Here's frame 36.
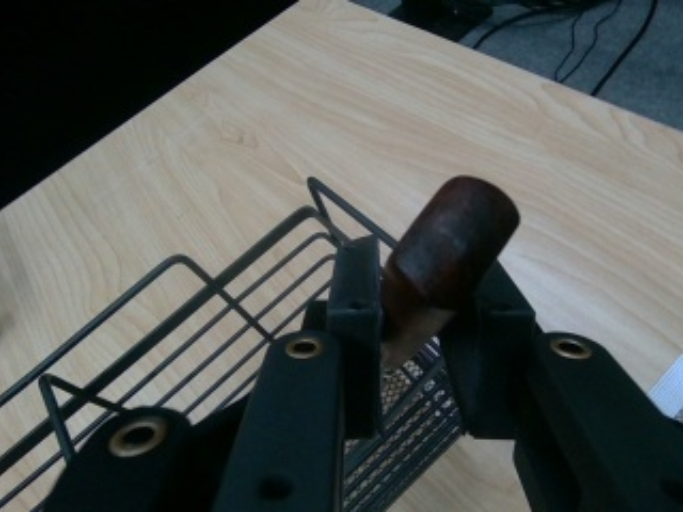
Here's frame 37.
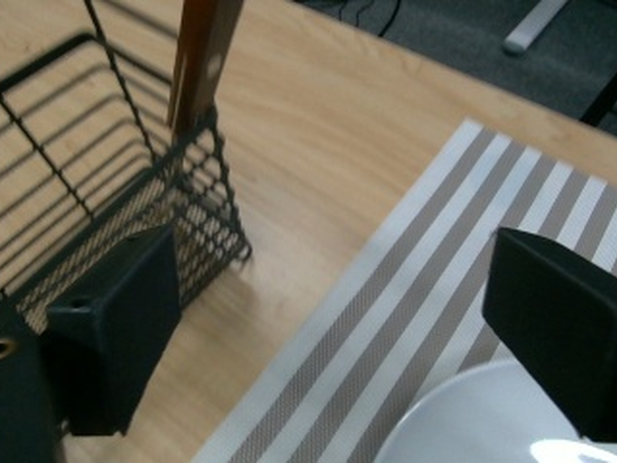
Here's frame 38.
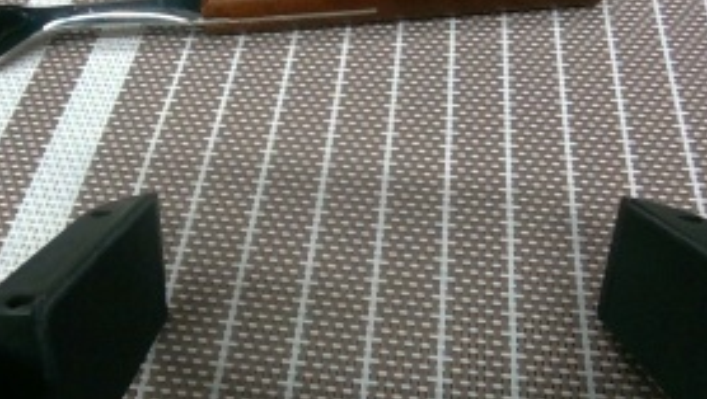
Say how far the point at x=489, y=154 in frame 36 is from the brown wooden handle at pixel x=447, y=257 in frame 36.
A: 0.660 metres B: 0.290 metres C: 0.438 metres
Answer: B
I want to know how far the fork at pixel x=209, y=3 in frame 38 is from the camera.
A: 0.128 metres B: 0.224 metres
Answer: A
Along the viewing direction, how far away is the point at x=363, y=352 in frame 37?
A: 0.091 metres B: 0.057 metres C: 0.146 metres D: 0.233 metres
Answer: D
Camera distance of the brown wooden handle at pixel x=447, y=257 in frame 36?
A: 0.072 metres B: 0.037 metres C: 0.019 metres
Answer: A
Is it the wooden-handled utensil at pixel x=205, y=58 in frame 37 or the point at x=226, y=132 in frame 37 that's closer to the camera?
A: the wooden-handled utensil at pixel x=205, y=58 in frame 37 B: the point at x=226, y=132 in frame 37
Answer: A
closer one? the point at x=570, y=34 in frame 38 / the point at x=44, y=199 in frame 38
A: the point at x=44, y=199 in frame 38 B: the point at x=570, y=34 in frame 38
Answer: A
